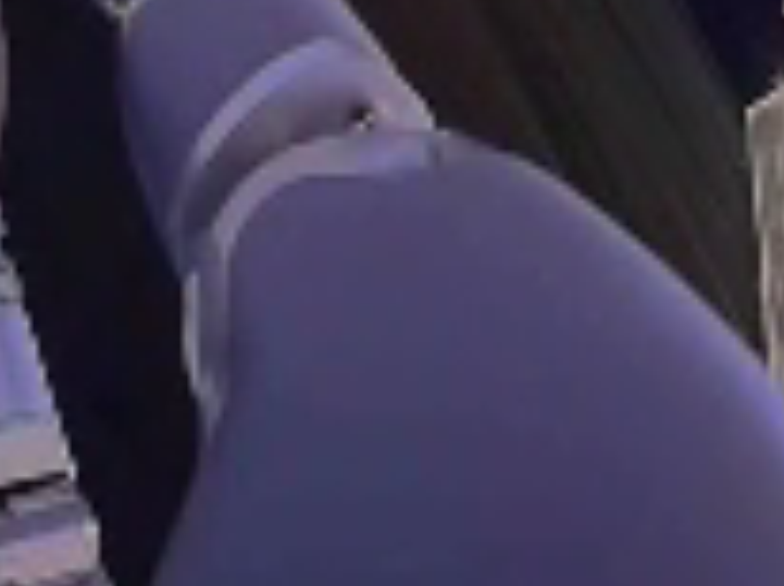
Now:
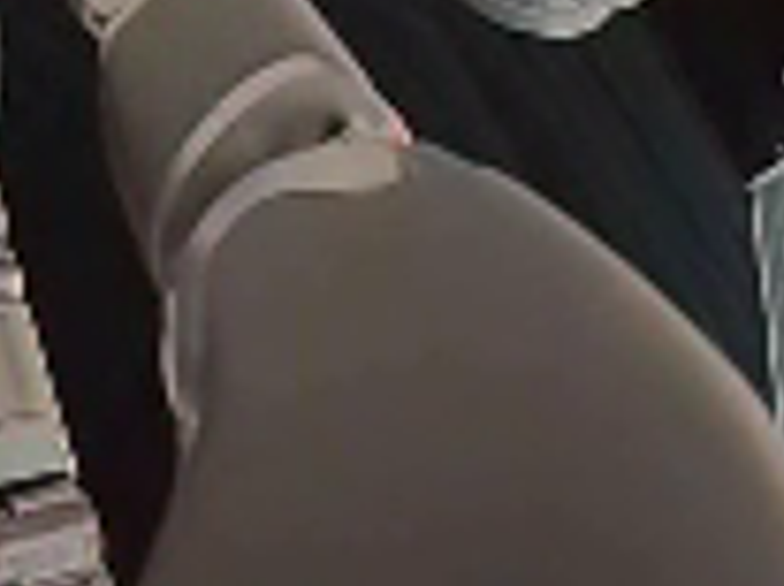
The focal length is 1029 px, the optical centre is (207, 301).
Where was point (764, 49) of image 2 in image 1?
out of view
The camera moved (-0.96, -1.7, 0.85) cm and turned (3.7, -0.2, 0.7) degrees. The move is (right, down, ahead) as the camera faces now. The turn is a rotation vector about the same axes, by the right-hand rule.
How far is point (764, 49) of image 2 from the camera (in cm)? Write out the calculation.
Same point in image 1: out of view, so can't triangulate
Depth ≈ 265.9 cm
